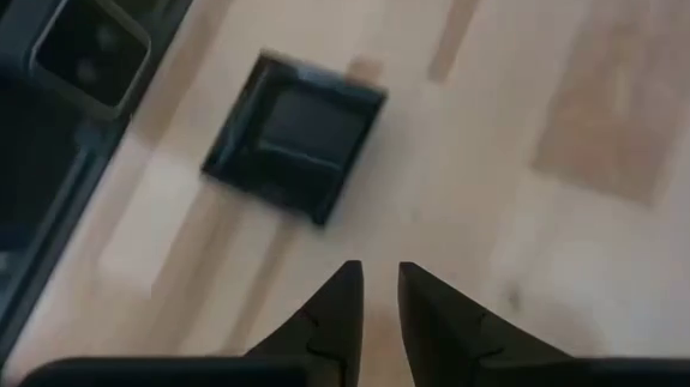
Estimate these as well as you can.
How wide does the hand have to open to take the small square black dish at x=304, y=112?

60 millimeters

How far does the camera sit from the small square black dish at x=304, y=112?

174 millimeters

